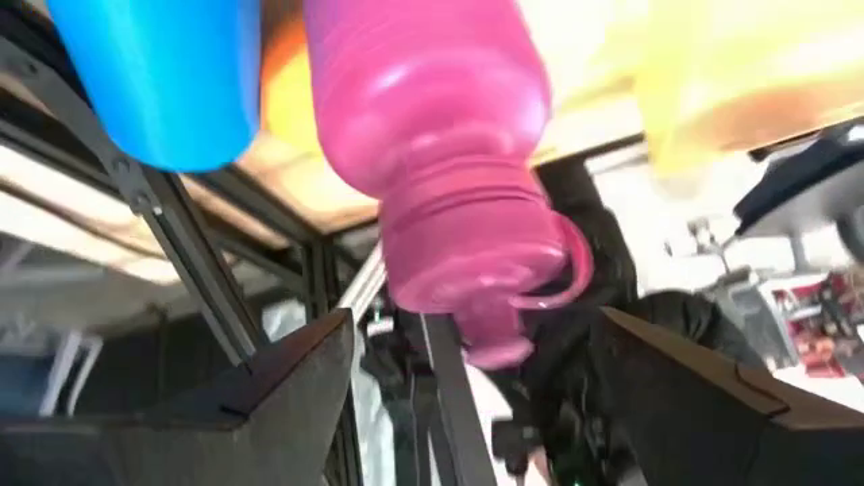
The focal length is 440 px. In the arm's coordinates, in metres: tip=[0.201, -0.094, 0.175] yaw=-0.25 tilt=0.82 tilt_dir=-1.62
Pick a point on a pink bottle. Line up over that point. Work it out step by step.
Pink bottle: pixel (432, 149)
Where the gripper would land: (476, 323)
Gap right in the image ≈ -0.002 m
Gap up in the image ≈ 0.014 m
Image right, in the arm's axes = (cos(yaw), sin(yaw)) = (cos(-0.25), sin(-0.25)) = (0.969, -0.247)
Image up, in the arm's axes = (-sin(yaw), cos(yaw)) = (0.247, 0.969)
Move = gap right × image right + gap up × image up = -0.002 × (0.969, -0.247) + 0.014 × (0.247, 0.969) = (0.002, 0.014) m
Goal = tip + move = (0.201, -0.094) + (0.002, 0.014) = (0.203, -0.080) m
Distance to move = √(0.002² + 0.014²) = 0.014 m
Lined up already (within 0.02 m)? 0.014 < 0.02, so yes
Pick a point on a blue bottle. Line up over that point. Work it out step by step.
Blue bottle: pixel (169, 68)
Where the gripper would land: (476, 323)
Gap right in the image ≈ -0.088 m
Gap up in the image ≈ -0.014 m, ignoring height (the point only appears above the landing spot because of the viewpoint)
Image right, in the arm's axes = (cos(yaw), sin(yaw)) = (cos(-0.25), sin(-0.25)) = (0.969, -0.247)
Image up, in the arm's axes = (-sin(yaw), cos(yaw)) = (0.247, 0.969)
Move = gap right × image right + gap up × image up = -0.088 × (0.969, -0.247) + (-0.014) × (0.247, 0.969) = (-0.089, 0.008) m
Goal = tip + move = (0.201, -0.094) + (-0.089, 0.008) = (0.112, -0.086) m
Distance to move = √((-0.089)² + 0.008²) = 0.089 m
Lined up already (within 0.02 m)? 0.089 ≥ 0.02, so no
